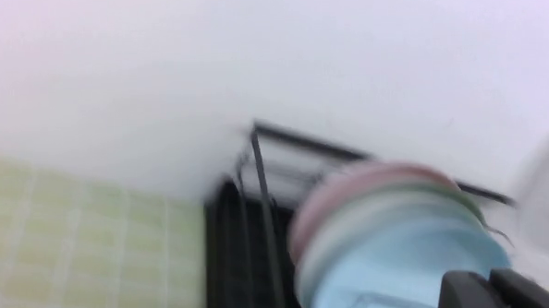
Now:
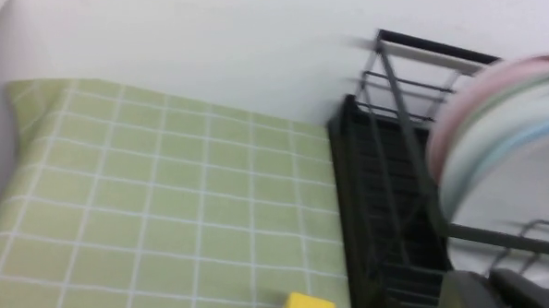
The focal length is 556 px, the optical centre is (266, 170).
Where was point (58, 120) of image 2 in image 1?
out of view
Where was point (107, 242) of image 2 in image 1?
out of view
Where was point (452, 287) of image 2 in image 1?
on the gripper
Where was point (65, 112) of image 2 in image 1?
out of view
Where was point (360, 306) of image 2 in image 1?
out of view
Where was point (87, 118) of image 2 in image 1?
out of view
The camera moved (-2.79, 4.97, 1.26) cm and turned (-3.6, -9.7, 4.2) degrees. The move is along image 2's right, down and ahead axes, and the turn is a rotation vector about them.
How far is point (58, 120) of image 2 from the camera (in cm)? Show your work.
Same point in image 1: out of view, so can't triangulate
Depth ≈ 63.1 cm
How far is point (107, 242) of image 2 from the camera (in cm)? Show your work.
Same point in image 1: out of view, so can't triangulate
Depth ≈ 52.2 cm
